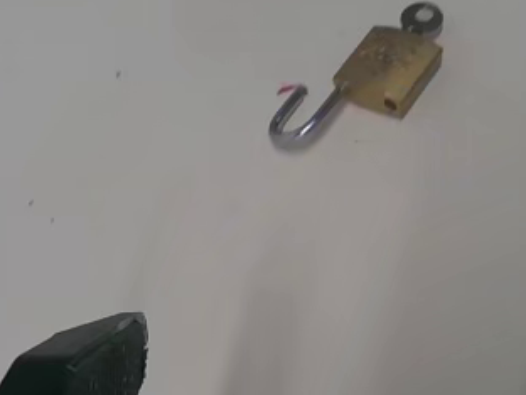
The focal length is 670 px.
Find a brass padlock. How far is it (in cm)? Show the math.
Position in the image: (391, 66)
Endpoints: (278, 146), (433, 41)
Apparent size = sqrt((433 - 278)^2 + (146 - 41)^2) = 187 px
Physical size: about 5.4 cm
Distance from the camera = focal length * physical size / apparent size = 670 * 5.4 / 187 = 19.3 cm
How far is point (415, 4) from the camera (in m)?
0.205
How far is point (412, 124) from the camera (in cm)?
18.5
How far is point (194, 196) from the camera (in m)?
0.196
